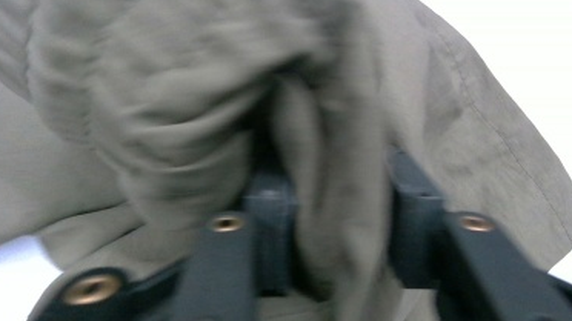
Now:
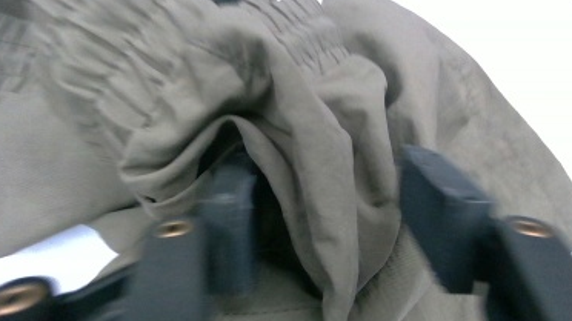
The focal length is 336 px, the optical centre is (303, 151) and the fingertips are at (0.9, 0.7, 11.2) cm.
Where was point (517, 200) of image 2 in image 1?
[512, 198]
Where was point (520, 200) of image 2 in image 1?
[515, 198]
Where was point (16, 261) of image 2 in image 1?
out of view
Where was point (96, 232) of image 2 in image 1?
[38, 243]
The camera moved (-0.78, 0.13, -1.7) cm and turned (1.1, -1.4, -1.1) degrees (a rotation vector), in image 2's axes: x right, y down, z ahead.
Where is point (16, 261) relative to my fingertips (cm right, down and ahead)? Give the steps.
Same point in image 1: out of view, so can't triangulate
Depth by eye ≈ 13.8 cm
Right of the camera ≈ -12.0 cm
Down from the camera ≈ 4.6 cm
Offset = (right, down, depth) − fingertips = (-12.0, 4.6, 13.8) − (0.9, 0.7, 11.2) = (-12.9, 3.9, 2.6) cm
Between the fingers? no
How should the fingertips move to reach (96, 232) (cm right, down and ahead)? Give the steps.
Same point in image 1: (38, 243)
Lens distortion: small
Corrected for the turn = (38, 243) rotated by (-1.1, 1.4, 1.1) degrees = (48, 243)
Disparity in x = 48 − 96 = -48 px
Pixels from centre = 48 − 303 = -255 px
Depth = (focal length × move right − pixels from centre × move ahead) / disparity = (336 × (-0.78) − (-255) × (-1.7)) / (-48) = (-262.08 − 433.5) / (-48) = -695.58 / (-48) = 14.5 cm
Right of the camera ≈ -9.1 cm
Down from the camera ≈ 3.6 cm
Offset = (right, down, depth) − fingertips = (-9.1, 3.6, 14.5) − (0.9, 0.7, 11.2) = (-10.0, 2.9, 3.3) cm
Between the fingers? no
